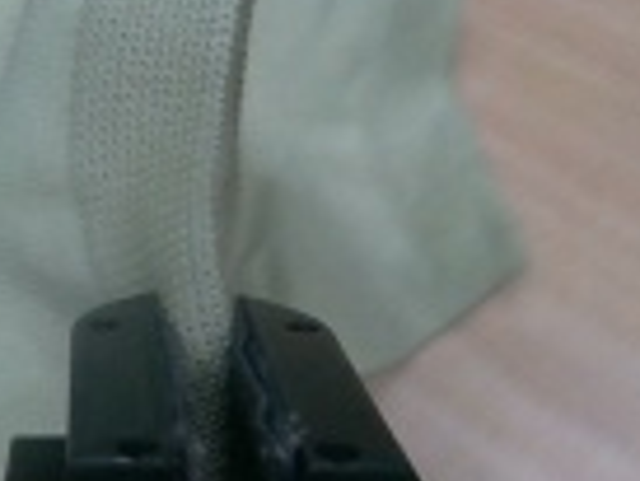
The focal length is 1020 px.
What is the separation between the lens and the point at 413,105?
0.230 m

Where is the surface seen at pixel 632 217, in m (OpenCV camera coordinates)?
(0.061, -0.004, 0.226)

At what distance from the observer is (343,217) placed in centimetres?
21.5

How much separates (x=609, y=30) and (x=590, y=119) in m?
0.024

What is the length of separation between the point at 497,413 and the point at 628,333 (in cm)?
3.2

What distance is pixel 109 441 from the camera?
0.246 feet

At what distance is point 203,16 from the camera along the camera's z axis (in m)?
0.099

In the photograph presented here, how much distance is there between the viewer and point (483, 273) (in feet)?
0.704

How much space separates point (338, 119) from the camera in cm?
22.5

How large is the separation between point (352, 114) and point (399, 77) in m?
0.014

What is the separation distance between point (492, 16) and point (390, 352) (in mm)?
85

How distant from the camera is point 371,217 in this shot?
216 millimetres

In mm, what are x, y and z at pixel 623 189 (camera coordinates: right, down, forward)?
(60, -10, 229)

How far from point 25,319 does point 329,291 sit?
9.6 cm

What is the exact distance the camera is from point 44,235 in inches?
4.54

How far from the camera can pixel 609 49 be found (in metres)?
0.244

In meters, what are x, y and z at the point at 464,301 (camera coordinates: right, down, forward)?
(0.027, 0.012, 0.211)
